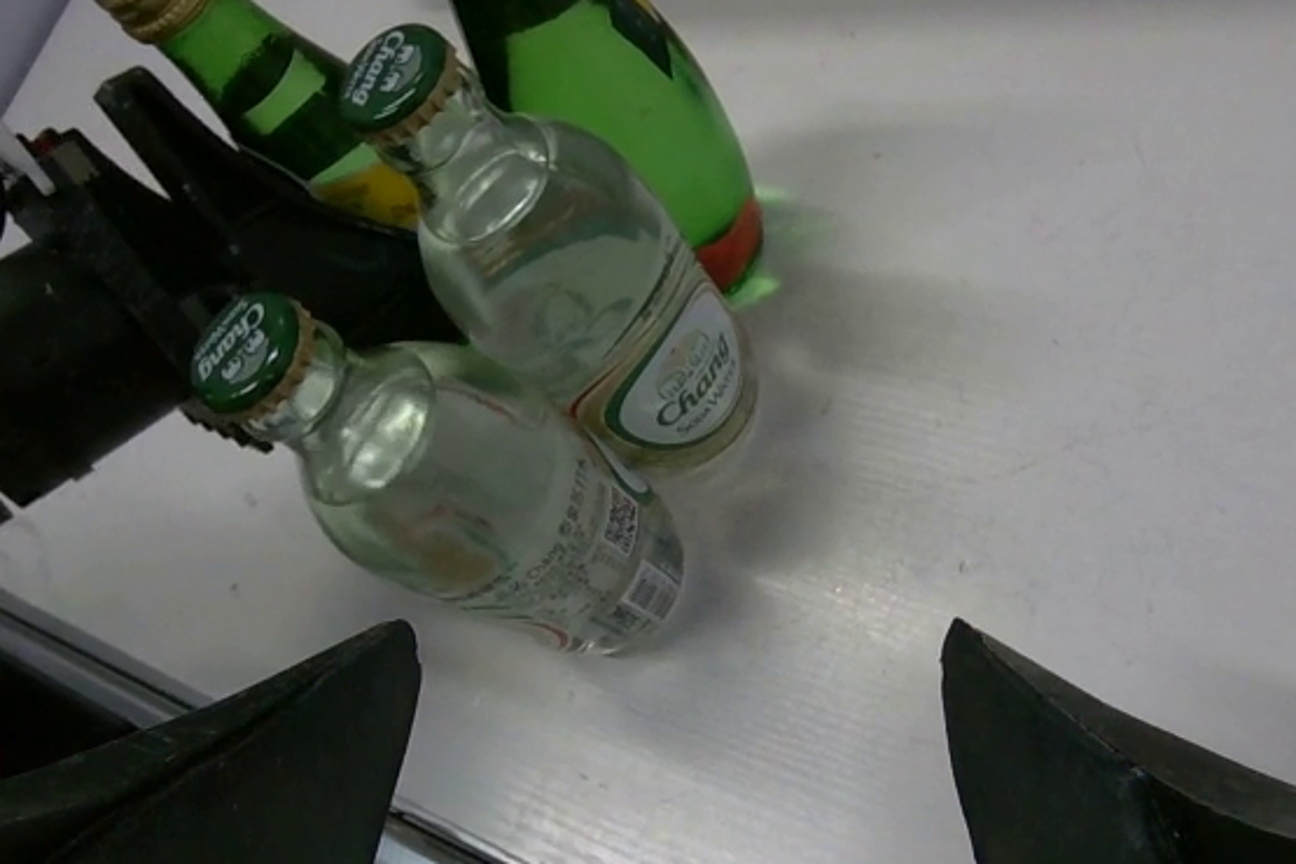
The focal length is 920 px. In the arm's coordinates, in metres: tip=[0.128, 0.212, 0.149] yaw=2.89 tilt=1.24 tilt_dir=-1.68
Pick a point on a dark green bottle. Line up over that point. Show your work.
Dark green bottle: at (582, 54)
Going straight down, the gripper lands at: (880, 747)
Offset right in the picture ≈ -0.043 m
Offset up in the picture ≈ 0.172 m
Picture right, in the arm's axes = (cos(yaw), sin(yaw)) = (cos(2.89), sin(2.89)) = (-0.969, 0.249)
Picture up, in the arm's axes = (-sin(yaw), cos(yaw)) = (-0.249, -0.969)
Move = offset right × picture right + offset up × picture up = -0.043 × (-0.969, 0.249) + 0.172 × (-0.249, -0.969) = (-0.001, -0.177) m
Goal = tip + move = (0.128, 0.212) + (-0.001, -0.177) = (0.127, 0.035) m
Length of the move = √((-0.001)² + (-0.177)²) = 0.177 m
Lined up to begin with (within 0.02 m)? 0.177 ≥ 0.02, so no
